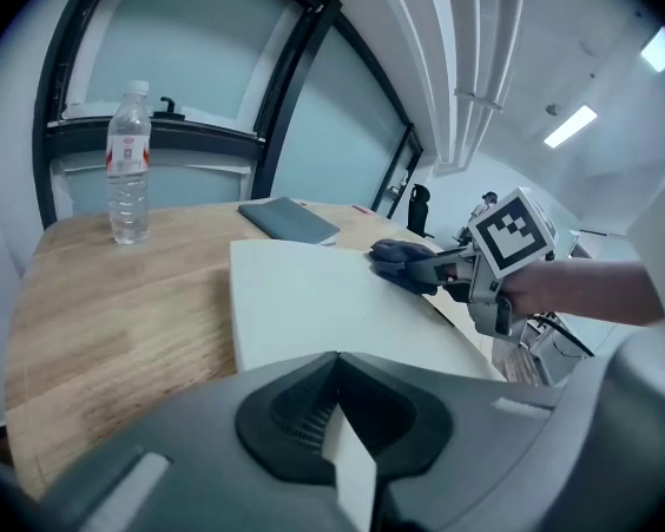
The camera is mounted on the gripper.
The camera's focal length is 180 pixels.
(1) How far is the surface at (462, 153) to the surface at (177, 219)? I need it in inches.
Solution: 143.5in
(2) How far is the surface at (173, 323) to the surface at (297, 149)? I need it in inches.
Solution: 43.0in
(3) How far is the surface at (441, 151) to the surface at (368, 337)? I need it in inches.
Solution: 141.7in
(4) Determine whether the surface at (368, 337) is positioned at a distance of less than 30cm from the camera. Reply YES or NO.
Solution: YES
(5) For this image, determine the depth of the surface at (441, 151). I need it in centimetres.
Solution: 246.7cm
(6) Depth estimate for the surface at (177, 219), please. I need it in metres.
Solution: 0.284m
